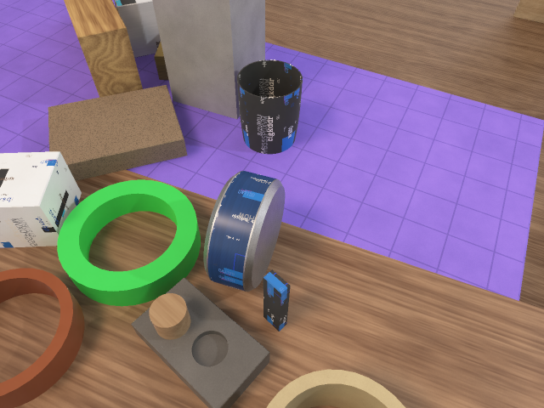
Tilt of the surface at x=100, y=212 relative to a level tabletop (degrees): 89
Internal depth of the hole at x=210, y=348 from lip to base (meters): 0.006
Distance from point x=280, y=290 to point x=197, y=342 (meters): 0.074
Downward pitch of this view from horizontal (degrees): 51
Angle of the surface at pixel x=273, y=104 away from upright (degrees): 0
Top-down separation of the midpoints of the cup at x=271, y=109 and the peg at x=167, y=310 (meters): 0.227
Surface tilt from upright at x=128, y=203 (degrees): 0
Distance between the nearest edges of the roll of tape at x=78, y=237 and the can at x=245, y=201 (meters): 0.023
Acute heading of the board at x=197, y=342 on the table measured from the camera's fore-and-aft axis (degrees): 50
